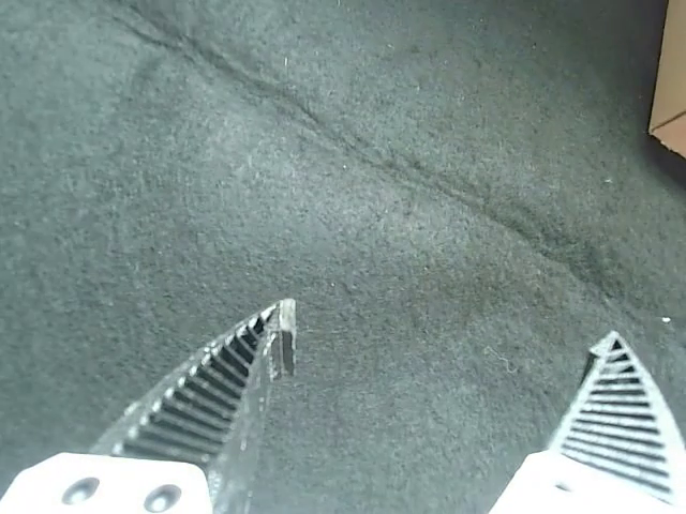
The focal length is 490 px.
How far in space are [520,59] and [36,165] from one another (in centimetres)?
20.0

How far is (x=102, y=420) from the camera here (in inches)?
5.21

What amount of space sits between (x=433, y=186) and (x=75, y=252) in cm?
12.6

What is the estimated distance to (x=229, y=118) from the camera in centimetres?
16.5

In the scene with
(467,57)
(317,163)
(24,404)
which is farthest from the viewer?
(467,57)

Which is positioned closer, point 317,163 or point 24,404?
point 24,404

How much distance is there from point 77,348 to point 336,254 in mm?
82

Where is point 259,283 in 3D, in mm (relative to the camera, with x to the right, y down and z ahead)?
(-23, 10, 155)

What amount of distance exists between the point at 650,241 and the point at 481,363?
113mm

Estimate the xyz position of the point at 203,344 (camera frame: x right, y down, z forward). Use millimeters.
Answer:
(-39, 27, 145)

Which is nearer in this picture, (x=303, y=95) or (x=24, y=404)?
(x=24, y=404)

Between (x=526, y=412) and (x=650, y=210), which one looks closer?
(x=526, y=412)

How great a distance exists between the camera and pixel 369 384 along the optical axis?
0.526ft

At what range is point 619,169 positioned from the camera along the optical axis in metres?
0.23

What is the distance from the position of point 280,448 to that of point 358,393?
0.03 m

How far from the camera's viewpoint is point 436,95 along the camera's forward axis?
0.20 meters

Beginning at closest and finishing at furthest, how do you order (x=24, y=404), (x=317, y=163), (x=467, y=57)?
(x=24, y=404), (x=317, y=163), (x=467, y=57)

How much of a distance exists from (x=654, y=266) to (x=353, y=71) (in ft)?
0.53

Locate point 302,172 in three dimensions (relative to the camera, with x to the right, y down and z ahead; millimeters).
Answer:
(-11, -28, 170)

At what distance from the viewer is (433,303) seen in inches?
6.94

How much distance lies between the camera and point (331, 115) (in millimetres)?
180

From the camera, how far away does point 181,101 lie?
161mm

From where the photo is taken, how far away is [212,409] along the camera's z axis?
0.300ft
